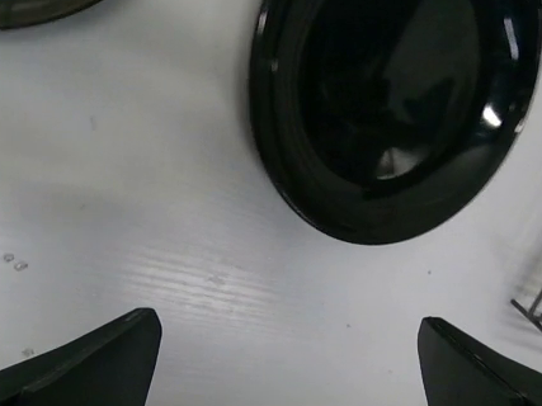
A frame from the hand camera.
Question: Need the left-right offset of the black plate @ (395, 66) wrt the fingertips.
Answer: right 4.4 centimeters

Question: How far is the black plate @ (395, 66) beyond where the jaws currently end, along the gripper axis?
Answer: around 12.3 centimeters

